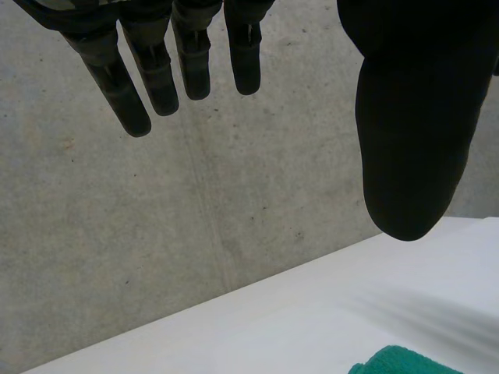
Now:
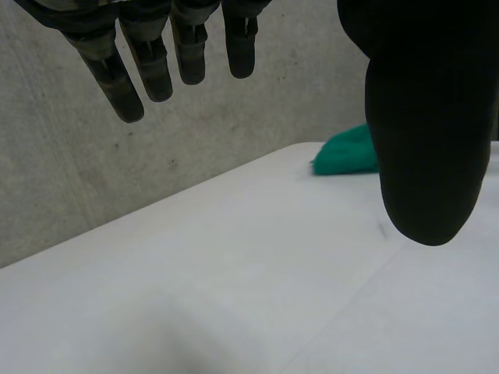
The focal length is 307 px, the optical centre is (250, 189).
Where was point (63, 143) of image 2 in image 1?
[212, 217]
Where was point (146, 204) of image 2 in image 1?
[273, 273]
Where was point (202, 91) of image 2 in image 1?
[327, 168]
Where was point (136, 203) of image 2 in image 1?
[264, 272]
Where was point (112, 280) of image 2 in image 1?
[252, 349]
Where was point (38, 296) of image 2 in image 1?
[191, 353]
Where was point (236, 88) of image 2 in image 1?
[359, 163]
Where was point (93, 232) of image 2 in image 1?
[228, 296]
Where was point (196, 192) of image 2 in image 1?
[321, 266]
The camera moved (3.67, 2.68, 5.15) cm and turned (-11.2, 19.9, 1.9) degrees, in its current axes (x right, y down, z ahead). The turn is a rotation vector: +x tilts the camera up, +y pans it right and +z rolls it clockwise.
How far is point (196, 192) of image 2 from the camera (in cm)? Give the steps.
Match in image 1: (321, 266)
Lens distortion: small
Corrected for the turn = (321, 266) rotated by (11.2, -19.9, -1.9) degrees = (214, 203)
Shift in x = 214 − 196 = 18 px
Pixels from centre = 214 − 250 = -36 px
Depth = (focal length × move right − pixels from centre × move ahead) / shift = (307 × 3.67 − (-36) × 5.15) / 18 = (1126.69 − (-185.4)) / 18 = 1312.09 / 18 = 72.9 cm
